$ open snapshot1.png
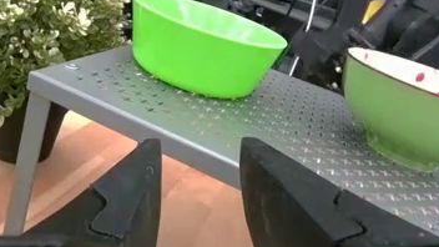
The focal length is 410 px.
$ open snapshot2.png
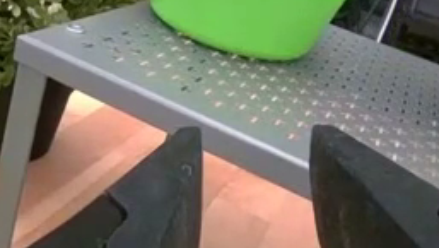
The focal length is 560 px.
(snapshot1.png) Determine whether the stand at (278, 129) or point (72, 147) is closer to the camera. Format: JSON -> {"answer": "stand at (278, 129)"}
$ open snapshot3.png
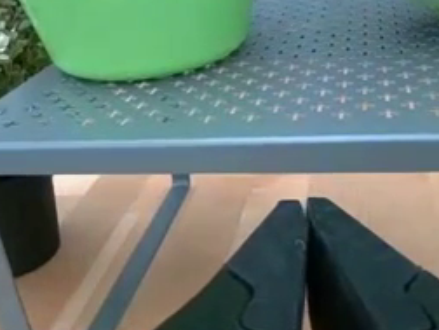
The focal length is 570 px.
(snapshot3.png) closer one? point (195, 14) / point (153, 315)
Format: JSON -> {"answer": "point (195, 14)"}
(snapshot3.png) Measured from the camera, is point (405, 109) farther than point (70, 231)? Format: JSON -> {"answer": false}
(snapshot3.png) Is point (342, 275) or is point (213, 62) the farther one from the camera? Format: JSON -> {"answer": "point (213, 62)"}
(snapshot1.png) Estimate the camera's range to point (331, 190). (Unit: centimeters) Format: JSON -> {"answer_cm": 7.7}
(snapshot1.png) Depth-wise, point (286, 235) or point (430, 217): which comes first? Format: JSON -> {"answer": "point (286, 235)"}
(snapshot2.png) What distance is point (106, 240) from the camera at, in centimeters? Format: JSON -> {"answer_cm": 6.4}
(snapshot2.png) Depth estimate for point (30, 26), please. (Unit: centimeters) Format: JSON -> {"answer_cm": 31.7}
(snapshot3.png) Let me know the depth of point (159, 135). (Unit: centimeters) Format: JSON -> {"answer_cm": 19.8}
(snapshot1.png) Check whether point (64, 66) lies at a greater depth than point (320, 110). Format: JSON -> {"answer": false}
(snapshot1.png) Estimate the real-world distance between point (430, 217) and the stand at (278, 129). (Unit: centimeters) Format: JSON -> {"answer_cm": 9.1}
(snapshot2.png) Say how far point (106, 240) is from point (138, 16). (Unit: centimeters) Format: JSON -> {"answer_cm": 24.0}
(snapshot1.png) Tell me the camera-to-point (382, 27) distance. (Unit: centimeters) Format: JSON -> {"answer_cm": 48.7}
